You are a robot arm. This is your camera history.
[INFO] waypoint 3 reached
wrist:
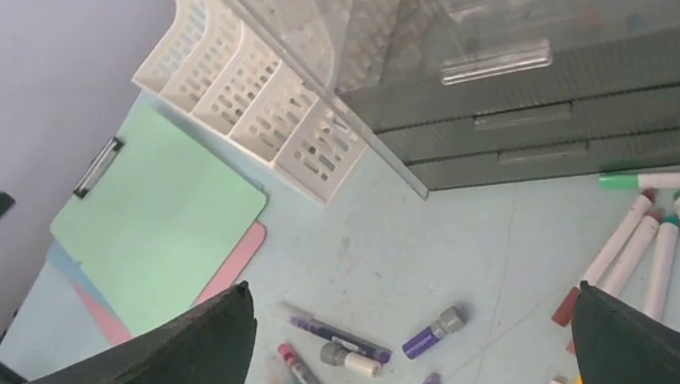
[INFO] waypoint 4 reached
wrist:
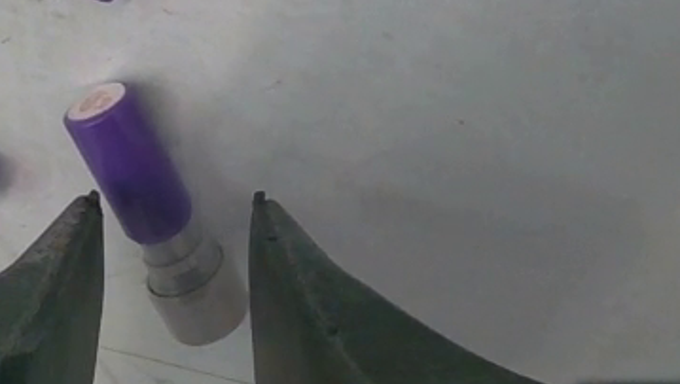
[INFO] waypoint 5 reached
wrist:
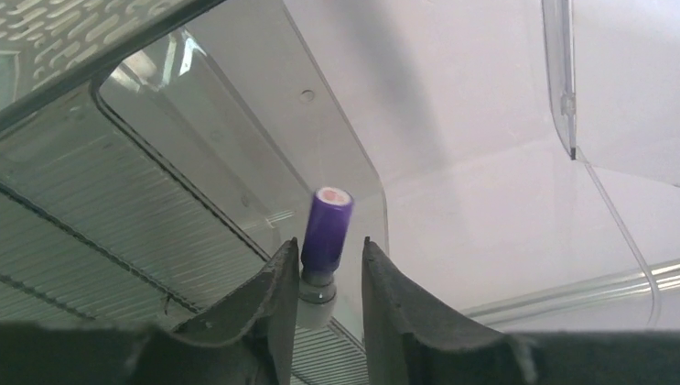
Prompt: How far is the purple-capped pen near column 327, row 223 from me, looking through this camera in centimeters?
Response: 13.3 cm

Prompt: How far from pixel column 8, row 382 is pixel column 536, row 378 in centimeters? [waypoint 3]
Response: 68.9 cm

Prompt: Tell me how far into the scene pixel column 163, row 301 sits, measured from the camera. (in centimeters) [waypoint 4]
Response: 16.6 cm

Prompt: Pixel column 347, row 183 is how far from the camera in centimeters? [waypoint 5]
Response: 35.4 cm

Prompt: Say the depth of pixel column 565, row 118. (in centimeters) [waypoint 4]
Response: 18.2 cm

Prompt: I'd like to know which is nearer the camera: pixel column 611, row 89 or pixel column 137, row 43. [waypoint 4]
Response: pixel column 137, row 43

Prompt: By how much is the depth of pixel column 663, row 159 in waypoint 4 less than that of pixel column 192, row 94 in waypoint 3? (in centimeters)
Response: 49.5 cm

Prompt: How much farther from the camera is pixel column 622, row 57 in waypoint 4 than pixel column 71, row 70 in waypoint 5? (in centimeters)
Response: 8.6 cm

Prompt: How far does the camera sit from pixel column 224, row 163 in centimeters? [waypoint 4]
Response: 16.6 cm

